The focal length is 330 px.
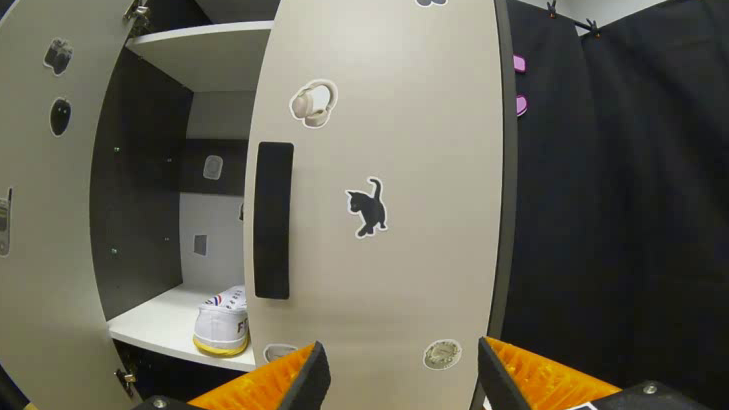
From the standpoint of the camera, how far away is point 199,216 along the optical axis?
2.036ft

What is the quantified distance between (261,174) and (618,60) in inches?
41.90

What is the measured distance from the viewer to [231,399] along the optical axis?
9.0cm

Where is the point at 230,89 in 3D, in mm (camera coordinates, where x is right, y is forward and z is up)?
(-288, 589, 270)

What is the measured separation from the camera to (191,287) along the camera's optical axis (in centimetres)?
59.3

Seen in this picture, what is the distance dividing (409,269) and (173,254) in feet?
1.799

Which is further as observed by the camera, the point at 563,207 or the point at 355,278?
the point at 563,207

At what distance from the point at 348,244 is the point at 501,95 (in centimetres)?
22.7

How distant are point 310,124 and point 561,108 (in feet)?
2.557

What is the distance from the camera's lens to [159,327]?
1.194 feet

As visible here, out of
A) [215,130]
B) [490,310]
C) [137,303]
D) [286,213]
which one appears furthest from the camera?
[215,130]

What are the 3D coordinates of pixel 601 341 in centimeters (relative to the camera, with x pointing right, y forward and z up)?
(67.9, 66.4, -47.0)

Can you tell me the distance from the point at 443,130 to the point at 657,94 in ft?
2.689

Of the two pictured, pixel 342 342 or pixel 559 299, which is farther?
pixel 559 299

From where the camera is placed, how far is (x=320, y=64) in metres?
0.269

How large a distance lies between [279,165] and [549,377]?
228 millimetres

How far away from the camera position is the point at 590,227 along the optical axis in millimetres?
729

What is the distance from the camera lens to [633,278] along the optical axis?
0.618m

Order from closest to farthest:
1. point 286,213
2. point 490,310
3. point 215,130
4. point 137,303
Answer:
point 286,213 < point 490,310 < point 137,303 < point 215,130

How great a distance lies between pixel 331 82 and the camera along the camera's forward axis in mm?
271

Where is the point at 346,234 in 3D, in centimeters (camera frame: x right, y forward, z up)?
(-1.6, 27.9, -3.0)

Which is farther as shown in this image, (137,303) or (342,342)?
(137,303)

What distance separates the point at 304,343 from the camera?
0.925ft
